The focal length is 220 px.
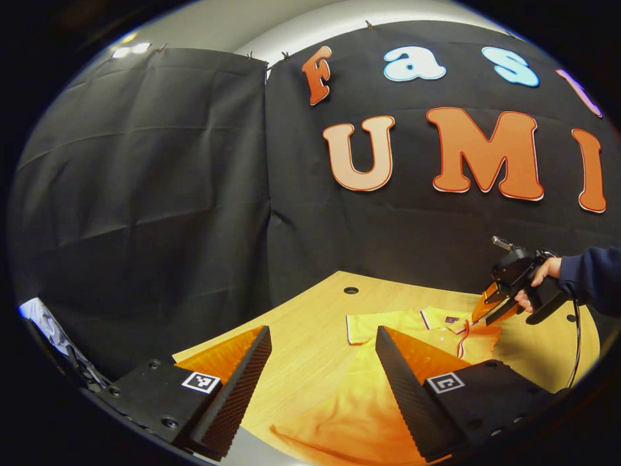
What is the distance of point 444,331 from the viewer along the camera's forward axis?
399mm

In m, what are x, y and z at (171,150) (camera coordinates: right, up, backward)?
(-0.482, 0.324, -0.566)

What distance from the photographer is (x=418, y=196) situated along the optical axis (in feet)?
1.731

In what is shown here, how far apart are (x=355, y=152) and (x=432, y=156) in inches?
9.71

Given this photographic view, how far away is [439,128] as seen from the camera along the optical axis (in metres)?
0.433

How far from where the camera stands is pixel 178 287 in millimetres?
632

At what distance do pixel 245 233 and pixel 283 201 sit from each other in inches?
8.56

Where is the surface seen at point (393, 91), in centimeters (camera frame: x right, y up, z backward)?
(24.8, 50.5, -48.7)

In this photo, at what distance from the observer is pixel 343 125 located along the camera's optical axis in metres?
0.632

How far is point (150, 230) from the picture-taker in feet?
1.827

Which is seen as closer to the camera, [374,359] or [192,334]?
[374,359]

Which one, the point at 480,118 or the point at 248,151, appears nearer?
the point at 480,118

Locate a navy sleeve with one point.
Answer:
[603,280]

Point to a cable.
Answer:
(578, 347)

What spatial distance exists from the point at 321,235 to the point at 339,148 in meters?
0.359

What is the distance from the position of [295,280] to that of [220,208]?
1.489ft

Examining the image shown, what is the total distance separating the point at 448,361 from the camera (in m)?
0.078

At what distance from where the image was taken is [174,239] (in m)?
0.621
